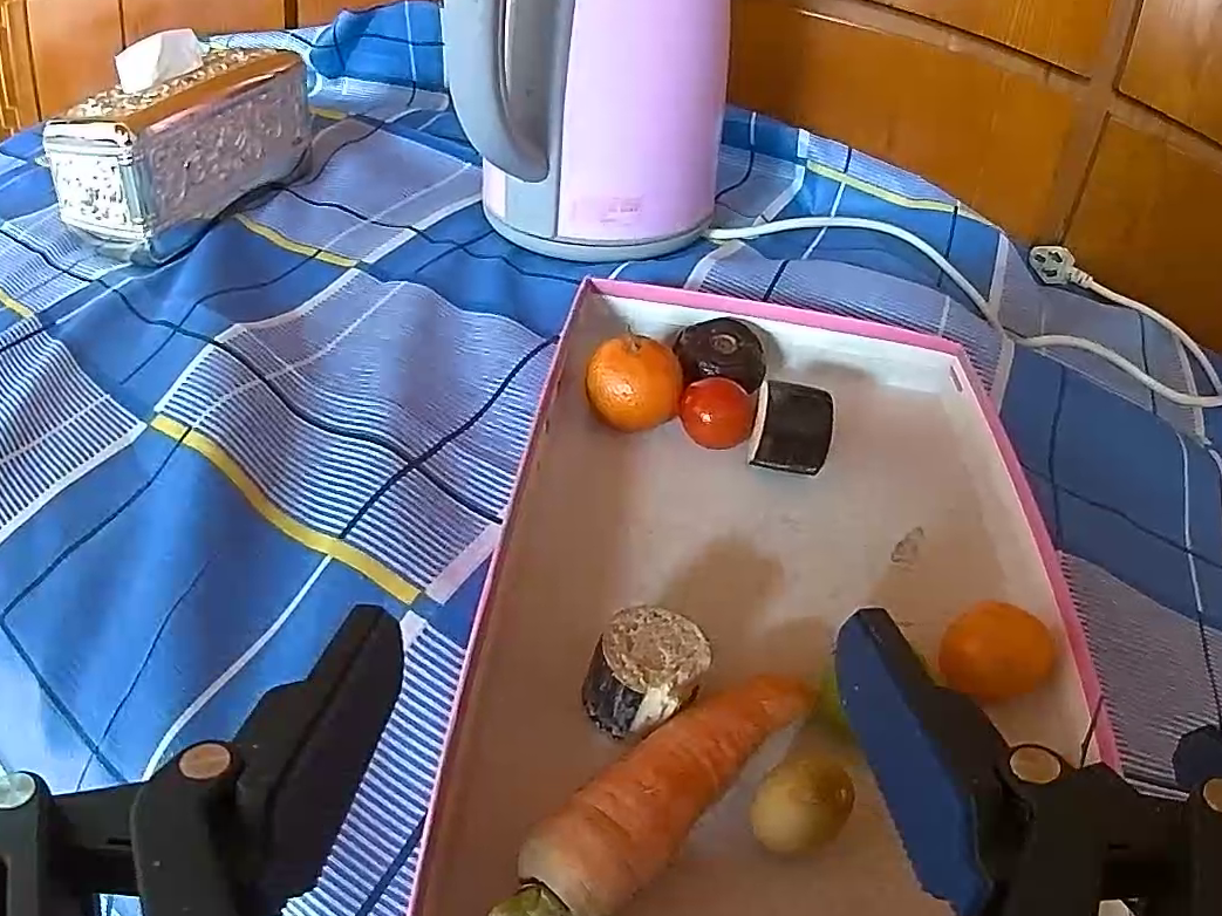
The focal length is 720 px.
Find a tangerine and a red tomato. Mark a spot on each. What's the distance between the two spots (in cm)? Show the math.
Tangerine: pixel (633, 374), depth: about 26.8 cm
Red tomato: pixel (717, 411), depth: about 26.8 cm
Offset across the image: about 3.5 cm
Depth offset = 26.8 - 26.8 = 0.0 cm
Total distance = sqrt(offset across the image^2 + depth offset^2) = sqrt(3.5^2 + 0.0^2) = 3.5 cm
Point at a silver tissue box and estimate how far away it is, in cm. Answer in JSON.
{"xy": [144, 168], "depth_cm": 33.3}
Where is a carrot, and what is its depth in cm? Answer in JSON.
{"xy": [626, 824], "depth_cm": 14.2}
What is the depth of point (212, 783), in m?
0.065
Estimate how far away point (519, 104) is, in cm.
33.7
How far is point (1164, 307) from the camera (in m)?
0.458
